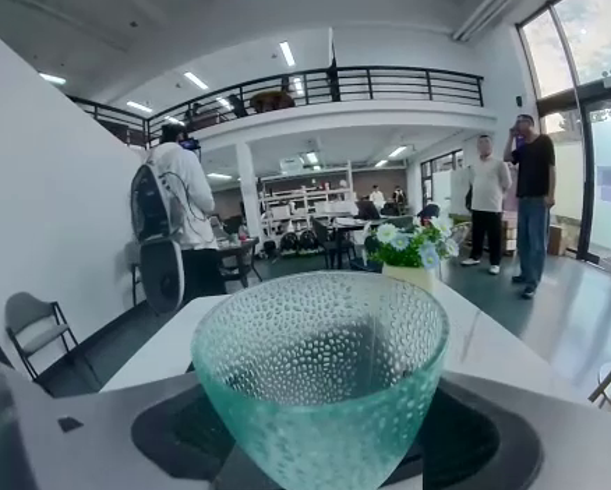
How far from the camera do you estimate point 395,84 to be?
134.09 inches

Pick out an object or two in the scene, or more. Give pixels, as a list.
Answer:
- teal dimpled glass cup [325, 369]

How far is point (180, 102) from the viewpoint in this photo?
388.6 cm

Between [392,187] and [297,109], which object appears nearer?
[297,109]

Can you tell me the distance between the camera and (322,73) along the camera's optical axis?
11.505 ft

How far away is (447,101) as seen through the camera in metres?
3.27

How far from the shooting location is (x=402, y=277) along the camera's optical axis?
0.40 metres

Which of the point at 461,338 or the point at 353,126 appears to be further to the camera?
the point at 353,126

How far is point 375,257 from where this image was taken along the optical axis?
0.44 m

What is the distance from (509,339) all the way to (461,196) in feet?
15.53

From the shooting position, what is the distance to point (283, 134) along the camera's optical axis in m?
3.71

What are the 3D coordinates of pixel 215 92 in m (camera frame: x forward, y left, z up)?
(3.770, 1.883, 3.139)

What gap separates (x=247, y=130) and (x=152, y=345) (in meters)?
4.14

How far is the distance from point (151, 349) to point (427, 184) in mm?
5825

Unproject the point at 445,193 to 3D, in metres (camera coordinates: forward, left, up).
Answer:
(4.311, -3.260, 1.282)

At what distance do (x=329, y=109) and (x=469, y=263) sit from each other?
3.39 meters

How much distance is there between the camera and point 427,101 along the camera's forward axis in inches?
126.51

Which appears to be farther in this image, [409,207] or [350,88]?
[409,207]
